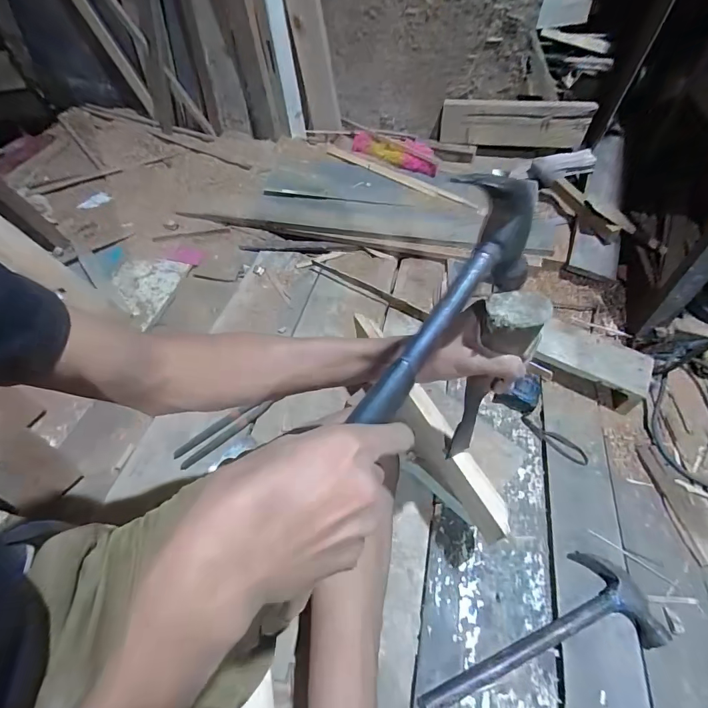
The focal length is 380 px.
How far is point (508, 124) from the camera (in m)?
1.084
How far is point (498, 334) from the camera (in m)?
0.381
